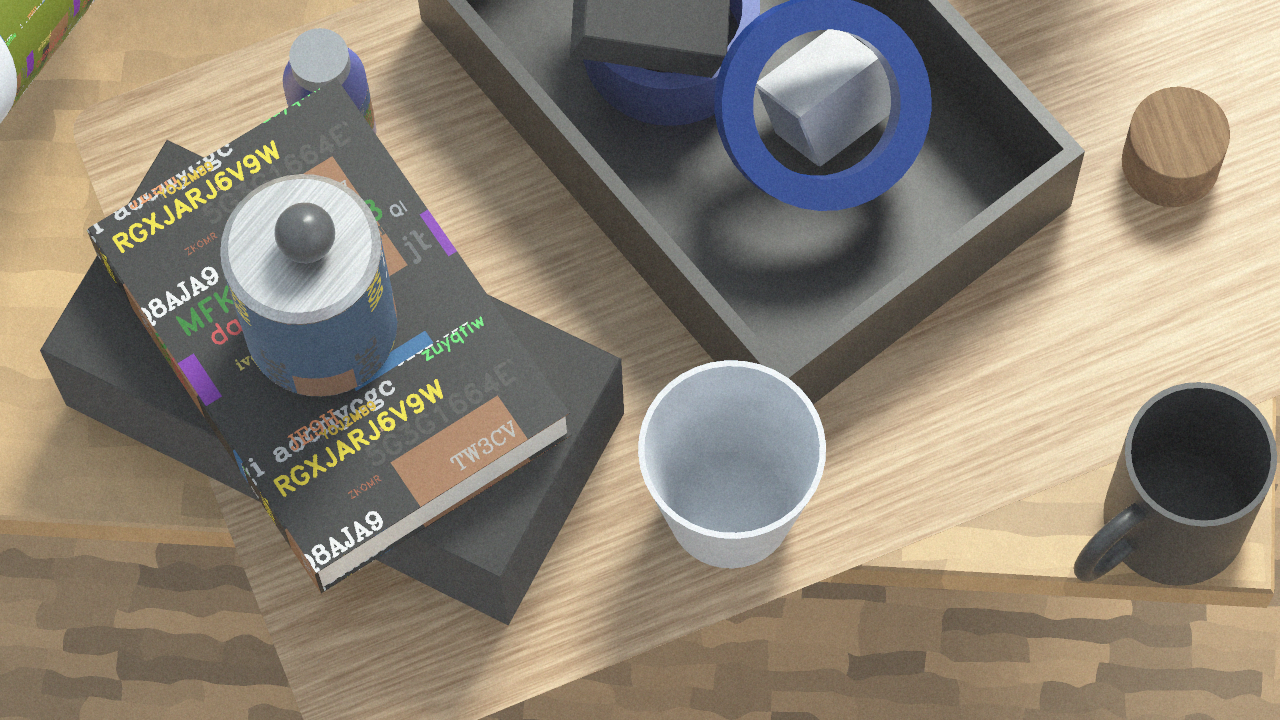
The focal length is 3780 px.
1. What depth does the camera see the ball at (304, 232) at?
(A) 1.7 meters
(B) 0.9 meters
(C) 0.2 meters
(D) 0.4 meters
A
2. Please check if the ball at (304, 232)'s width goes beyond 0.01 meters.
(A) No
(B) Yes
B
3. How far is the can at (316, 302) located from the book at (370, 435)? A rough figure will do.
0.1 meters
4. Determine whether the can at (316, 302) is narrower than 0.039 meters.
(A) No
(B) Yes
A
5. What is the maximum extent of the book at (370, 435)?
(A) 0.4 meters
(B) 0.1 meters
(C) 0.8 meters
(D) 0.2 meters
D
